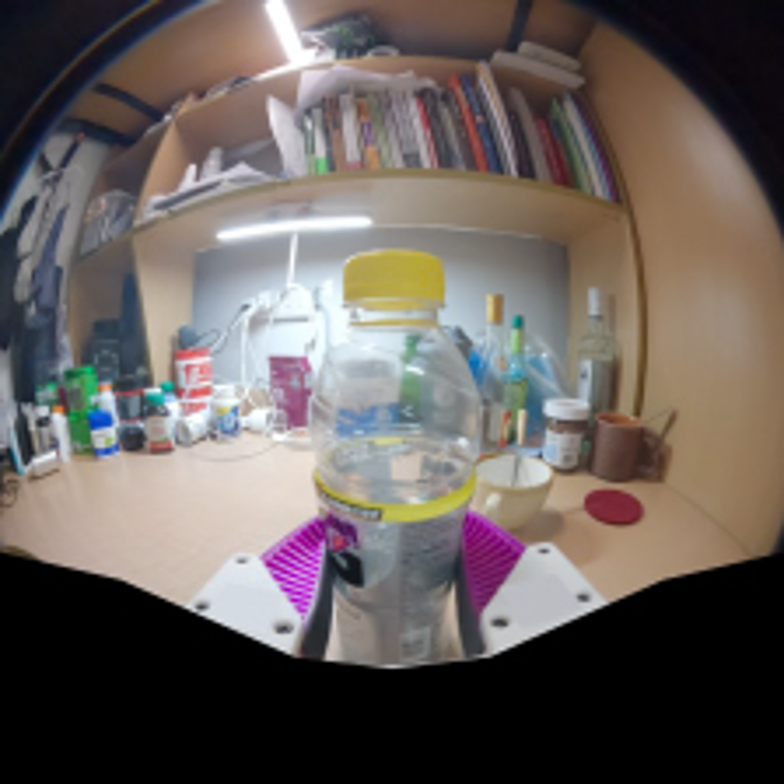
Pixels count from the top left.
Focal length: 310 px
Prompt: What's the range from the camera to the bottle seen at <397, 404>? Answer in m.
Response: Estimated at 0.088 m.

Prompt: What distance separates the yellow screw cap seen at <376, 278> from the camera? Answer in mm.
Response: The camera is 93 mm from the yellow screw cap seen at <376, 278>.

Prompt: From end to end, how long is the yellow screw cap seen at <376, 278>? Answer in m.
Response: It measures roughly 0.033 m.

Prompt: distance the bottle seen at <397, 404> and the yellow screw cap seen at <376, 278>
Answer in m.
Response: It comes to 0.040 m.

